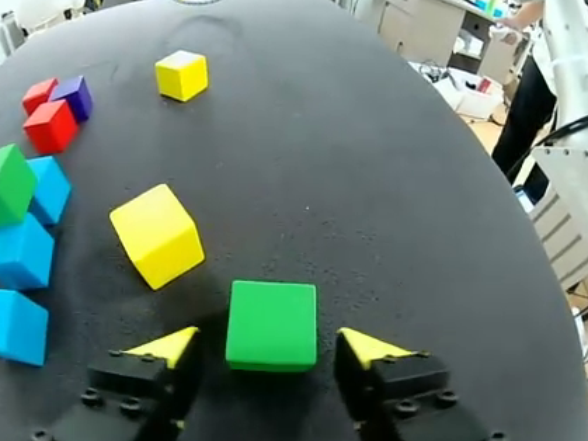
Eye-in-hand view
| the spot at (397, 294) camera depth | 14.0 cm. |
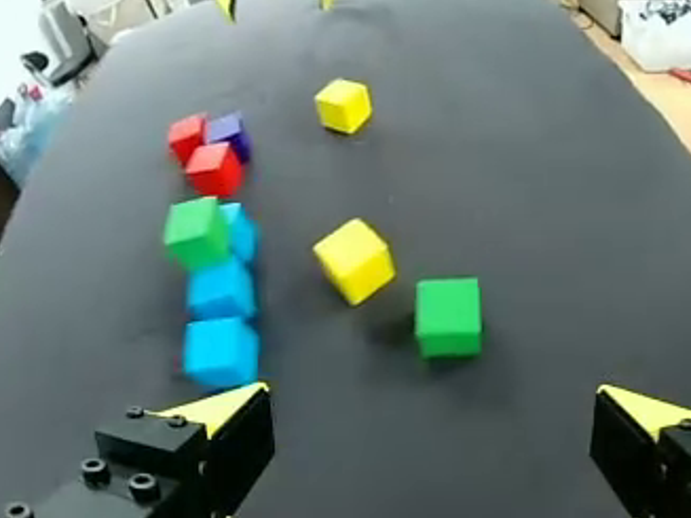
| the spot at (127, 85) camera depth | 53.7 cm. |
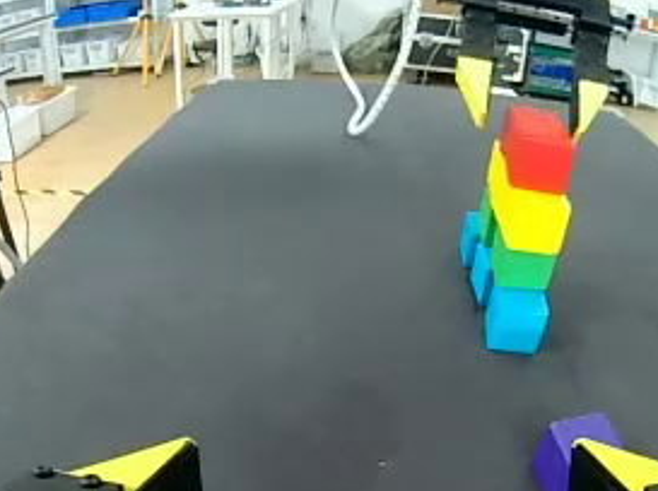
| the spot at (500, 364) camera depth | 26.7 cm. |
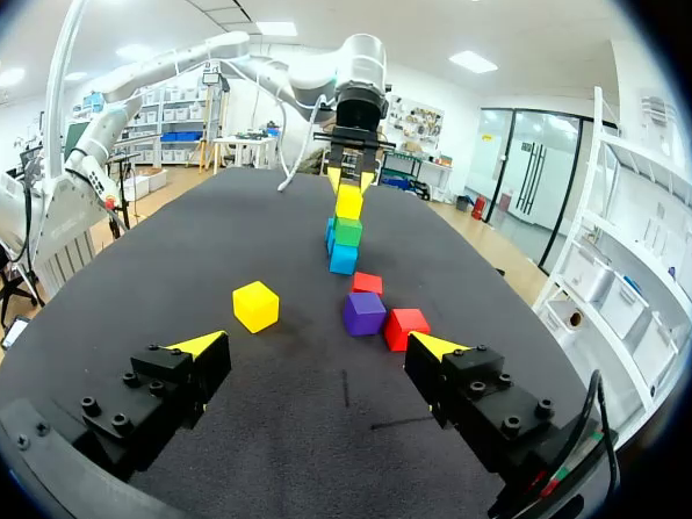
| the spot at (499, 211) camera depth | 392.6 cm. |
